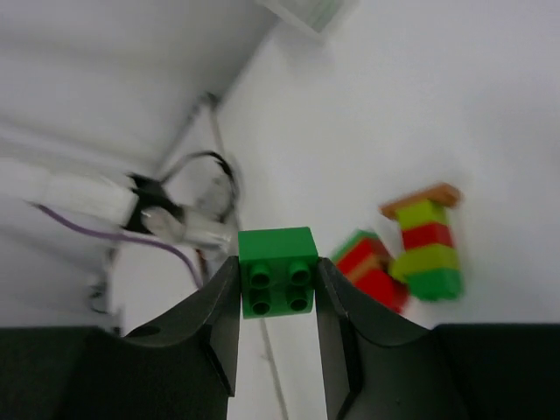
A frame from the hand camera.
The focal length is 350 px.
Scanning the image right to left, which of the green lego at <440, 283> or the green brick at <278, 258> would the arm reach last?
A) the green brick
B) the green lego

A

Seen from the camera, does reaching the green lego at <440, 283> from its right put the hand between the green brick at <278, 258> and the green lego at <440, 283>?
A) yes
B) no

B

